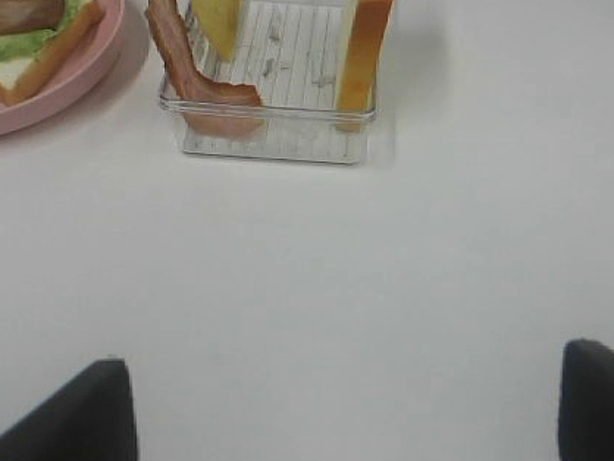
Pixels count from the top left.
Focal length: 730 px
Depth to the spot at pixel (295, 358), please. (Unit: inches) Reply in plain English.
The distance between the lens and the spot at pixel (295, 358) is 15.3 in.

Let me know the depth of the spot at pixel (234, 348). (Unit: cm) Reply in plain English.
The spot at pixel (234, 348) appears at a camera distance of 39.1 cm.

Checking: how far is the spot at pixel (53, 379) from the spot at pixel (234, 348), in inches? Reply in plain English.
From the spot at pixel (53, 379) to the spot at pixel (234, 348) it is 3.6 in.

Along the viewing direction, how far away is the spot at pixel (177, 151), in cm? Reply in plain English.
The distance between the lens and the spot at pixel (177, 151) is 48.0 cm.

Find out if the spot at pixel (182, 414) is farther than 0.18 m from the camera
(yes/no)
Yes.

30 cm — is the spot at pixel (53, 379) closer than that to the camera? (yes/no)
No.

